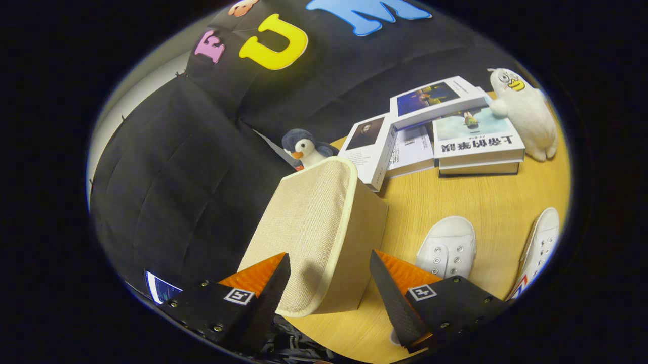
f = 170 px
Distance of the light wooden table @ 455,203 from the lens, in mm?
~227 mm
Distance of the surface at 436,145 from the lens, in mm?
~236 mm
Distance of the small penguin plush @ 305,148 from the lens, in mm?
~466 mm
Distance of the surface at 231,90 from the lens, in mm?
~720 mm
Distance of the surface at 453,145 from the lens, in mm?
~209 mm
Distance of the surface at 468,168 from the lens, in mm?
~205 mm
